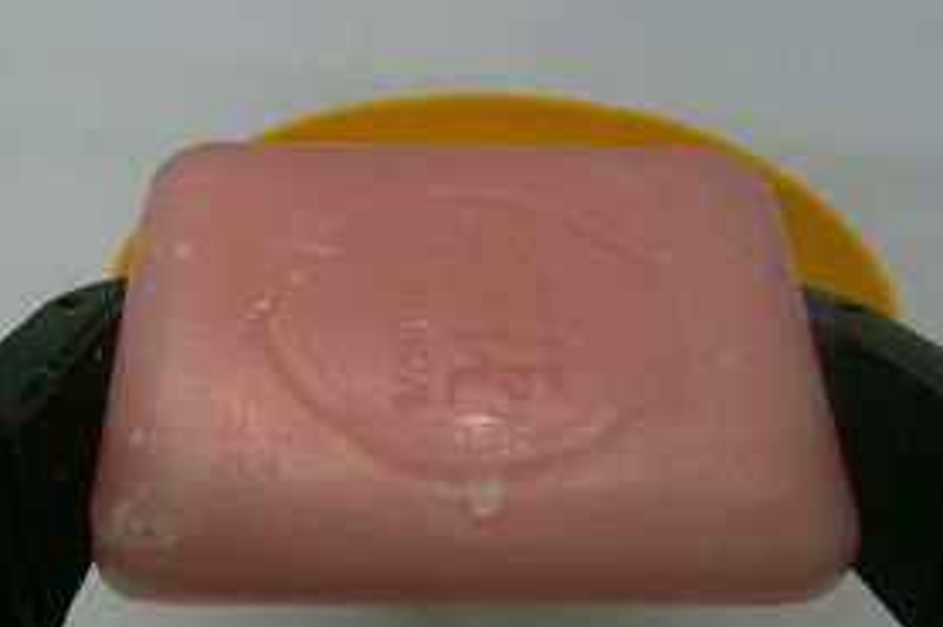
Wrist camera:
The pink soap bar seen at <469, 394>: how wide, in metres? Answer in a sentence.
In reality, the pink soap bar seen at <469, 394> is 0.050 metres wide.
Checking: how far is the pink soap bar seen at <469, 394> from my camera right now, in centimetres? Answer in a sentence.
From the viewpoint of this photo, the pink soap bar seen at <469, 394> is 7.4 centimetres away.
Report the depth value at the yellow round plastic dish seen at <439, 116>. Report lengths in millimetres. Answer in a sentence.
The range from the camera to the yellow round plastic dish seen at <439, 116> is 133 millimetres.
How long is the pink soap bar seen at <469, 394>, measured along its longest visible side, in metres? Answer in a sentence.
Taking its longest dimension, the pink soap bar seen at <469, 394> measures about 0.074 metres.
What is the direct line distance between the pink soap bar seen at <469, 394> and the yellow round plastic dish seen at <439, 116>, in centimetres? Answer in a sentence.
The distance separating the pink soap bar seen at <469, 394> and the yellow round plastic dish seen at <439, 116> is roughly 7.2 centimetres.
